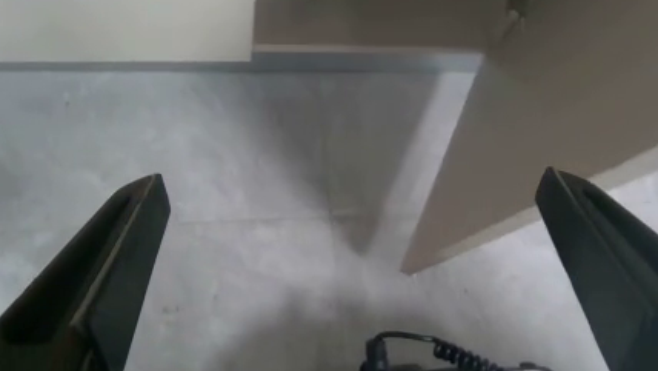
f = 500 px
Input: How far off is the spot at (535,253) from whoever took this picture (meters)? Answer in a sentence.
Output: The range from the camera to the spot at (535,253) is 0.862 meters.
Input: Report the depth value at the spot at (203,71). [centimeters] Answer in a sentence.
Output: The estimated depth of the spot at (203,71) from the camera is 86.0 centimeters.
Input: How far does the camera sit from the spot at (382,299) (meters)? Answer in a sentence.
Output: Along the camera's viewing axis, the spot at (382,299) is 0.791 meters out.
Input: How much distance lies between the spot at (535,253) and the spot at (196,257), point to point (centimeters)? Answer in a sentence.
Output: Going straight from the spot at (535,253) to the spot at (196,257) covers 56.8 centimeters.
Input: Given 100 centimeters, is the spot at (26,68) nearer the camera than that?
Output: Yes.
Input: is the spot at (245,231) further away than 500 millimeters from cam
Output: Yes.
